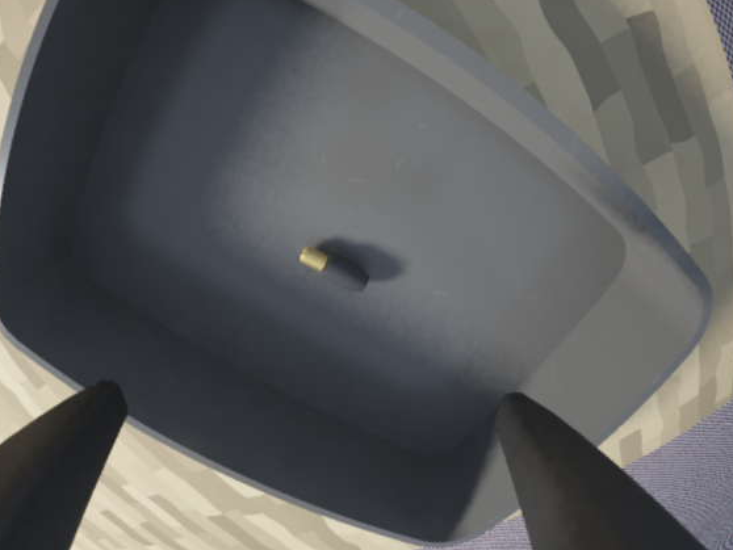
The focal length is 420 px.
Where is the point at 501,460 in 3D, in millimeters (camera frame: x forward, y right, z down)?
(237, 85, 116)

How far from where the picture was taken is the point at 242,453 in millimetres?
205

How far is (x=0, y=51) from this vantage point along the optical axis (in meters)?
0.168

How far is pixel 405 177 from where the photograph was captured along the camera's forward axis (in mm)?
206

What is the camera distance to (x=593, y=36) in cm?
17.3

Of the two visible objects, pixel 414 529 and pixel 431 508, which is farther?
pixel 431 508

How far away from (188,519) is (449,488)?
27.5 cm

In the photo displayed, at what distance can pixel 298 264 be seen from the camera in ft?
0.743

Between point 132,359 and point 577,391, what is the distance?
253 millimetres

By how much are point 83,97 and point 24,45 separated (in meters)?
0.094

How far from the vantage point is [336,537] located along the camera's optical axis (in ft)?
1.153

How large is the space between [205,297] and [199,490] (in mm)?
211

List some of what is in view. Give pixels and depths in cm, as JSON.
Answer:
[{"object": "bin", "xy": [352, 155], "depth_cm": 20.1}, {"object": "plug", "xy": [336, 269], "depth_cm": 21.2}]

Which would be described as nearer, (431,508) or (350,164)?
(350,164)

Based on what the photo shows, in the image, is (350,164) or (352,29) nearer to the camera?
(352,29)

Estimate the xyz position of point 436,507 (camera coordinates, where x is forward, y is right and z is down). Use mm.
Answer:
(247, 48, 154)

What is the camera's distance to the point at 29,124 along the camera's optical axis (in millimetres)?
127

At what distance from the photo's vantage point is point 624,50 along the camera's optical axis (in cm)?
17.5
